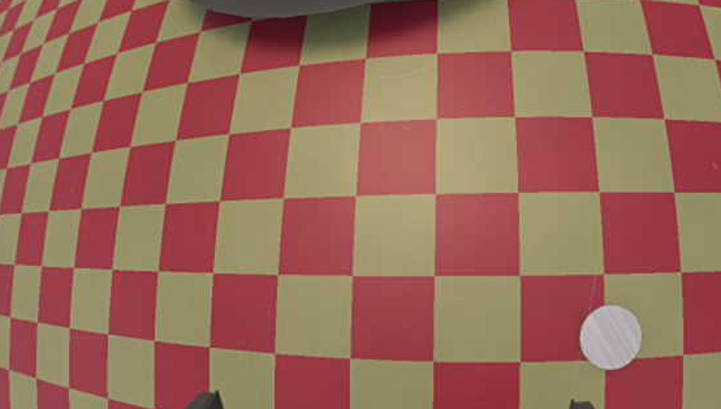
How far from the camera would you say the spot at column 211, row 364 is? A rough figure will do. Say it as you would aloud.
eighteen centimetres
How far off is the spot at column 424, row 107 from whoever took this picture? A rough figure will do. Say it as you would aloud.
eighteen centimetres
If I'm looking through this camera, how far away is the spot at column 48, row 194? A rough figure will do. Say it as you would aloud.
twenty-three centimetres
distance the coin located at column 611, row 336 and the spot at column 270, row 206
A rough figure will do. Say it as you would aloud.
fourteen centimetres
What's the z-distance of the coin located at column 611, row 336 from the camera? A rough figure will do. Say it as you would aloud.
fourteen centimetres
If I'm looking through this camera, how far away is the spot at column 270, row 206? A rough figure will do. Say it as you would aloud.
nineteen centimetres
